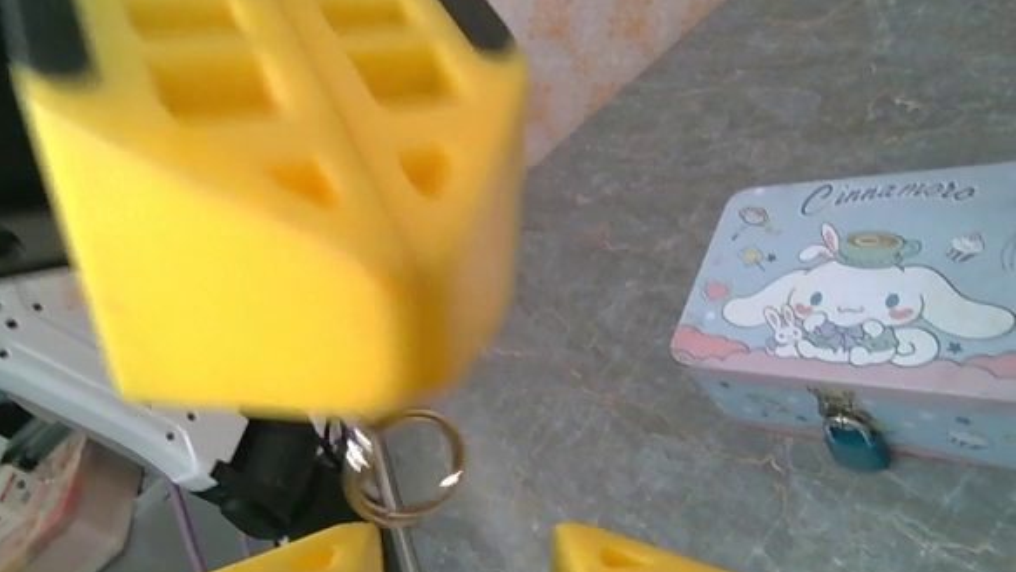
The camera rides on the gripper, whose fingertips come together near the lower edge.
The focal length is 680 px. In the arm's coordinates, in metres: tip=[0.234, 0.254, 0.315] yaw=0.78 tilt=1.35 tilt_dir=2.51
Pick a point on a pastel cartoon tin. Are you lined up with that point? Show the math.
Pastel cartoon tin: pixel (851, 297)
Spot straight below the gripper: (468, 556)
Error right in the image ≈ 0.078 m
Error up in the image ≈ 0.205 m
Image right, in the arm's axes = (cos(yaw), sin(yaw)) = (cos(0.78), sin(0.78)) = (0.711, 0.703)
Image up, in the arm's axes = (-sin(yaw), cos(yaw)) = (-0.703, 0.711)
Move = error right × image right + error up × image up = 0.078 × (0.711, 0.703) + 0.205 × (-0.703, 0.711) = (-0.089, 0.201) m
Target = tip + move = (0.234, 0.254) + (-0.089, 0.201) = (0.145, 0.455) m
Distance to move = √((-0.089)² + 0.201²) = 0.220 m
Lined up (within 0.02 m)? 0.220 ≥ 0.02, so no
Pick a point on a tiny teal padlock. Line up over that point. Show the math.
Tiny teal padlock: pixel (854, 436)
Spot straight below the gripper: (468, 556)
Error right in the image ≈ 0.049 m
Error up in the image ≈ 0.163 m
Image right, in the arm's axes = (cos(yaw), sin(yaw)) = (cos(0.78), sin(0.78)) = (0.711, 0.703)
Image up, in the arm's axes = (-sin(yaw), cos(yaw)) = (-0.703, 0.711)
Move = error right × image right + error up × image up = 0.049 × (0.711, 0.703) + 0.163 × (-0.703, 0.711) = (-0.080, 0.150) m
Target = tip + move = (0.234, 0.254) + (-0.080, 0.150) = (0.154, 0.404) m
Distance to move = √((-0.080)² + 0.150²) = 0.170 m
Lined up before the move (within 0.02 m)? 0.170 ≥ 0.02, so no
